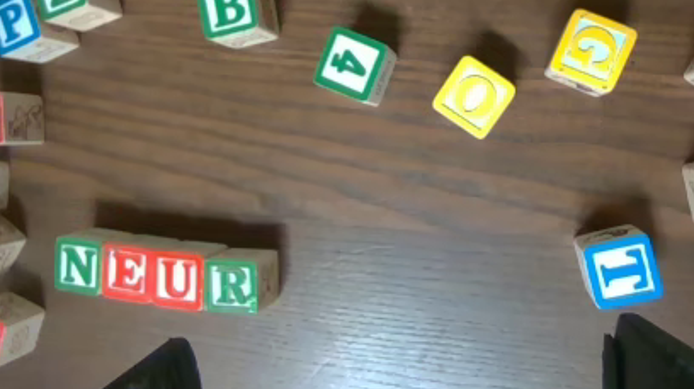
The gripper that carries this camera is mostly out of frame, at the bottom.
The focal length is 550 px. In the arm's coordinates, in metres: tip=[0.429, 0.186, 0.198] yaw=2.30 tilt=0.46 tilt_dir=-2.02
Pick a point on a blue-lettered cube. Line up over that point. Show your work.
Blue-lettered cube: at (616, 253)
Going straight down, the gripper lands at: (461, 238)
Gap right in the image ≈ 0.073 m
Gap up in the image ≈ -0.001 m
Image right, in the arm's axes = (cos(yaw), sin(yaw)) = (cos(2.30), sin(2.30)) = (-0.666, 0.746)
Image up, in the arm's axes = (-sin(yaw), cos(yaw)) = (-0.746, -0.666)
Move = gap right × image right + gap up × image up = 0.073 × (-0.666, 0.746) + (-0.001) × (-0.746, -0.666) = (-0.048, 0.055) m
New position = tip + move = (0.429, 0.186) + (-0.048, 0.055) = (0.381, 0.241) m
Length of the move = √((-0.048)² + 0.055²) = 0.073 m
Already lined up (within 0.02 m)? 0.073 ≥ 0.02, so no
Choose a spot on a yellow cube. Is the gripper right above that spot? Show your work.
Yellow cube: at (475, 94)
Going straight down, the gripper lands at: (461, 238)
Gap right in the image ≈ 0.008 m
Gap up in the image ≈ 0.072 m
Image right, in the arm's axes = (cos(yaw), sin(yaw)) = (cos(2.30), sin(2.30)) = (-0.666, 0.746)
Image up, in the arm's axes = (-sin(yaw), cos(yaw)) = (-0.746, -0.666)
Move = gap right × image right + gap up × image up = 0.008 × (-0.666, 0.746) + 0.072 × (-0.746, -0.666) = (-0.059, -0.042) m
New position = tip + move = (0.429, 0.186) + (-0.059, -0.042) = (0.370, 0.144) m
Length of the move = √((-0.059)² + (-0.042)²) = 0.072 m
Lined up (within 0.02 m)? 0.072 ≥ 0.02, so no
